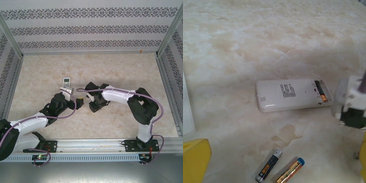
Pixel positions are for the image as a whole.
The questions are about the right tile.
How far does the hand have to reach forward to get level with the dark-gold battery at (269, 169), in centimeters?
The dark-gold battery at (269, 169) is 4.8 centimeters ahead.

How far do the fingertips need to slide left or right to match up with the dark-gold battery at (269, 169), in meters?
Roughly 0.018 meters to the left for the dark-gold battery at (269, 169).

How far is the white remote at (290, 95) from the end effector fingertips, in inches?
Estimated at 5.7 inches.

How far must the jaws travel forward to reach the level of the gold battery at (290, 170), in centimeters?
Estimated 5.2 centimeters.

